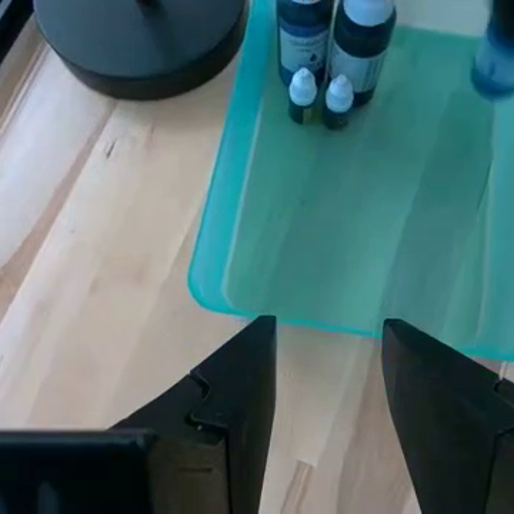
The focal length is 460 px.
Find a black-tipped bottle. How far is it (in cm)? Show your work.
Pixel: (360, 52)
Edges: (333, 41), (385, 56)
Size in pixels = sqrt((385 - 333)^2 + (56 - 41)^2) = 54 px
Physical size: about 3.4 cm
Depth = focal length * physical size / size in pixels = 460 * 3.4 / 54 = 29.0 cm
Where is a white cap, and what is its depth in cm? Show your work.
Pixel: (339, 97)
Edges: (339, 76), (339, 112)
Size in pixels = 112 - 76 = 36 px
Physical size: about 2.2 cm
Depth = focal length * physical size / size in pixels = 460 * 2.2 / 36 = 28.1 cm
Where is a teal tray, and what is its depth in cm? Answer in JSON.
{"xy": [376, 220], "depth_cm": 31.6}
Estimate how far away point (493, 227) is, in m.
0.315
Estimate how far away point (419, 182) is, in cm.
32.3
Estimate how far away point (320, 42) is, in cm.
28.4
